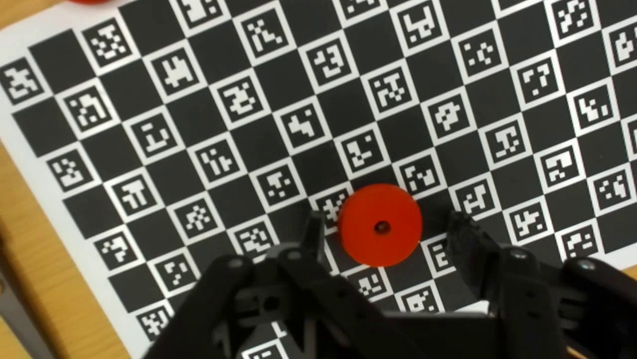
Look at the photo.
Set the gripper width for the orange disc at (379, 217): how wide is it?
Answer: Looks like 0.04 m.
How far back from the lens is the checkered board at (204, 115)?
Answer: I'd say 0.15 m.
